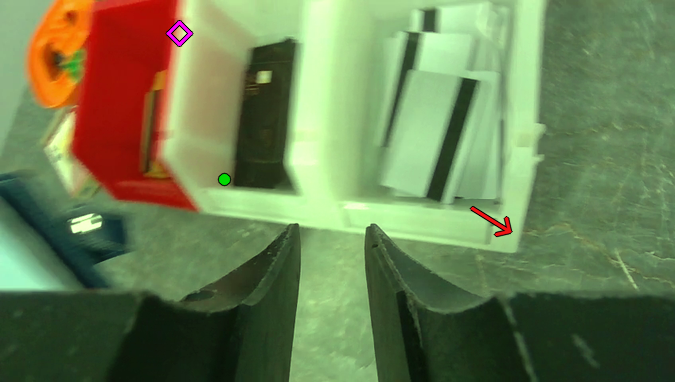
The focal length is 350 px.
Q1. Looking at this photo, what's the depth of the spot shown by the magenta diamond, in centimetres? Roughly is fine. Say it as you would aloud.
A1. twenty-six centimetres

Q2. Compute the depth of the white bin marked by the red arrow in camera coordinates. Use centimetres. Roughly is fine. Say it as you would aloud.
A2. nineteen centimetres

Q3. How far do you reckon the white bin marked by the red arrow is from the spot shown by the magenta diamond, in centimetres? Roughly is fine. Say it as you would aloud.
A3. twenty-seven centimetres

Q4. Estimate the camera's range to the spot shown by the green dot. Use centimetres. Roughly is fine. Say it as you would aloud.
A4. thirty centimetres

